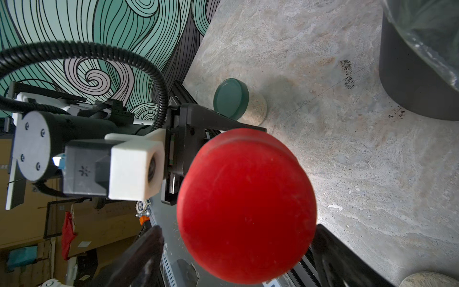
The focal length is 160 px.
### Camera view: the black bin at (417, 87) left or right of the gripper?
Going by the photo, right.

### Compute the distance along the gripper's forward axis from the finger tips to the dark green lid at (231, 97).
10.5 in in the pointing direction.

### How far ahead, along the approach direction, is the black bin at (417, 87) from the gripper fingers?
That'd be 5.1 in.

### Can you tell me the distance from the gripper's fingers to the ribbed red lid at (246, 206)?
1.5 in away.

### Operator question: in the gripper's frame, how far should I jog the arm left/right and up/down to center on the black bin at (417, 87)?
The gripper should go 8.2 in to the right and 2.3 in up.

